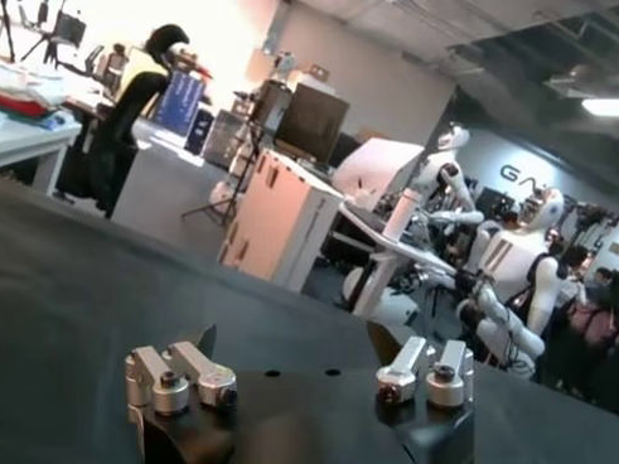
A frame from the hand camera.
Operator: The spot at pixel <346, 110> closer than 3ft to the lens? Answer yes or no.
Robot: No.
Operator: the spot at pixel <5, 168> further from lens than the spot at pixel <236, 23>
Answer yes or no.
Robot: No.
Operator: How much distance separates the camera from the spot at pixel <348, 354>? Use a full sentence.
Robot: From the viewpoint of this photo, the spot at pixel <348, 354> is 1.7ft away.
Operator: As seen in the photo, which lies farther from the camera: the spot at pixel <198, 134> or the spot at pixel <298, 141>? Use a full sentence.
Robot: In terms of distance to the camera, between the spot at pixel <198, 134> and the spot at pixel <298, 141> the larger belongs to the spot at pixel <198, 134>.
